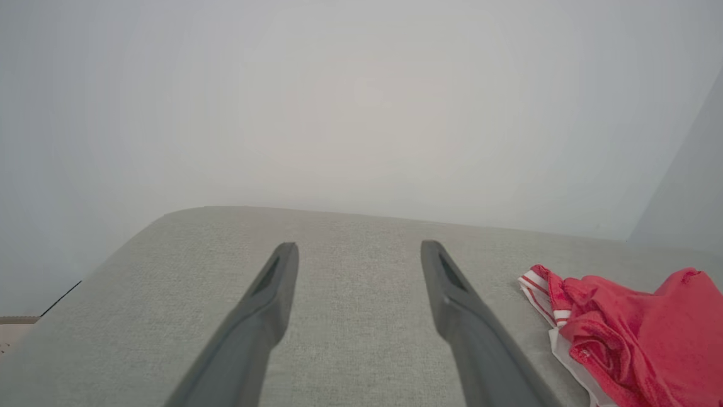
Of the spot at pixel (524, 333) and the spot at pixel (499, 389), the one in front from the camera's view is the spot at pixel (499, 389).
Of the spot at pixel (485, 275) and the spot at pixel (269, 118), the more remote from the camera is the spot at pixel (269, 118).
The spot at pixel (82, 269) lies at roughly 70.4 centimeters from the camera.
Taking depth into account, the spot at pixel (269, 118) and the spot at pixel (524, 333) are 48.7 centimeters apart.
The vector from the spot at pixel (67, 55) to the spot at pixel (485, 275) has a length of 72.3 centimeters.
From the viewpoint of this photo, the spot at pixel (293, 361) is 24.6 centimeters away.
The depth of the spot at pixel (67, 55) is 48.9 centimeters.
